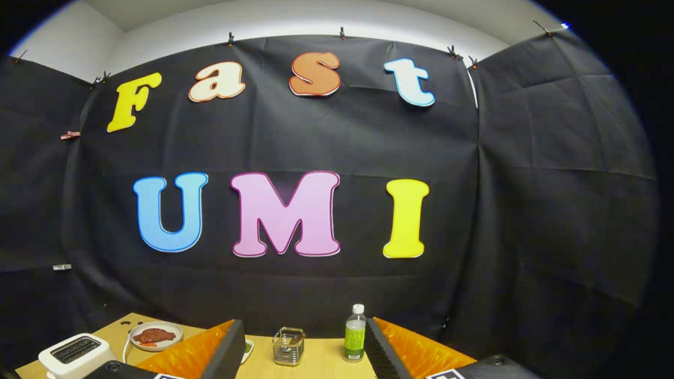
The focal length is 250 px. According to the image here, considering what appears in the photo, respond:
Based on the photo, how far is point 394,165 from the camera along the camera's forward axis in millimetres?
911

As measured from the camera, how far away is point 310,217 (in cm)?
83.0

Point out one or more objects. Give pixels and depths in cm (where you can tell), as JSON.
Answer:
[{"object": "small glass holder", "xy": [288, 346]}, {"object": "reddish slice", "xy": [155, 336], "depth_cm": 52.3}, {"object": "white toaster", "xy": [74, 356]}, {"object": "green-labelled bottle", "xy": [354, 332], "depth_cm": 54.1}]

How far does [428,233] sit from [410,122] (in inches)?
20.04

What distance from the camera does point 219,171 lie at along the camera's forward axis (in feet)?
2.687

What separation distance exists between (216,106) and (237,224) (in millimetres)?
553

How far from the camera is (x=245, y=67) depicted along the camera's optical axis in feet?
2.962

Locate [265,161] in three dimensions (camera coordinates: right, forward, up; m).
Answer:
(-0.247, 0.845, 0.118)

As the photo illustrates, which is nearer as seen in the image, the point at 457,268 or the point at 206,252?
the point at 206,252

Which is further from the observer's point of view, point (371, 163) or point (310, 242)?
point (371, 163)

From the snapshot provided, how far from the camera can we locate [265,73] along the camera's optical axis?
910 millimetres

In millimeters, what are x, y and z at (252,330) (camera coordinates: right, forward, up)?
(-306, 741, -599)

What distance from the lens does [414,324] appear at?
841 mm

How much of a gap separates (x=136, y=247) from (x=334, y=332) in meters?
0.899

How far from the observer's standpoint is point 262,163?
843 mm

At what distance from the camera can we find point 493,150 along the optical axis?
3.056 ft

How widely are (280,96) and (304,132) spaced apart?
0.692 ft
